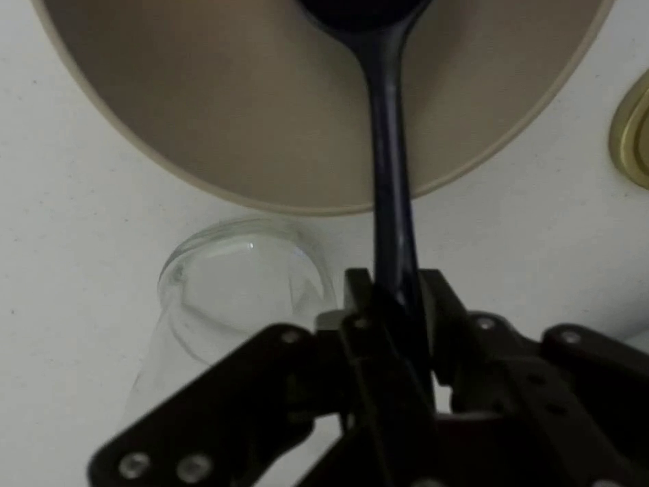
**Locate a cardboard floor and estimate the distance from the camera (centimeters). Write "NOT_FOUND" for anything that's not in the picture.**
NOT_FOUND

